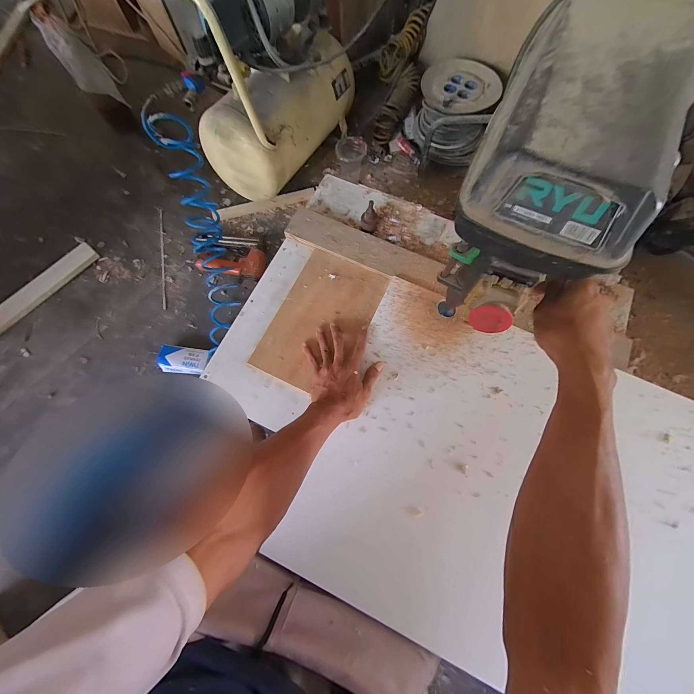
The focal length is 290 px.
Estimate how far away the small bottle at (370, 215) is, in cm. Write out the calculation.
Edges: (372, 200), (367, 233)
Real span ~ 7.0 cm
Span in the image = sqrt((372 - 367)**2 + (233 - 200)**2) = 33 px
Distance from the camera = focal length * real span / span in the image = 290 * 7.0 / 33 = 61.5 cm
